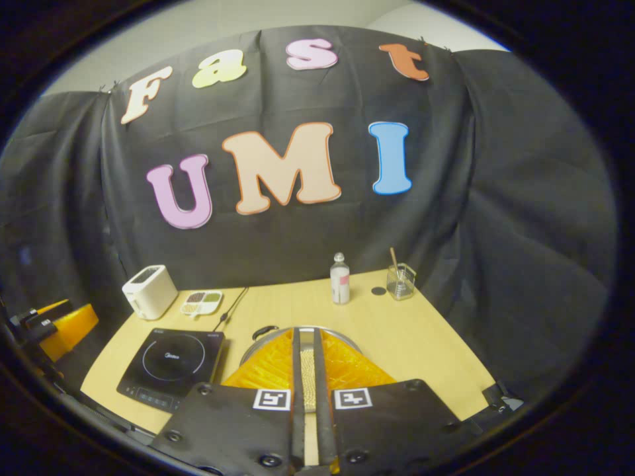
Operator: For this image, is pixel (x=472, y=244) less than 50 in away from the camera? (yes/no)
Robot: yes
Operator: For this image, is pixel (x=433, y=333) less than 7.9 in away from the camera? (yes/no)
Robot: no
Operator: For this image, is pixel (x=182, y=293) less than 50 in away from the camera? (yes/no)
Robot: yes
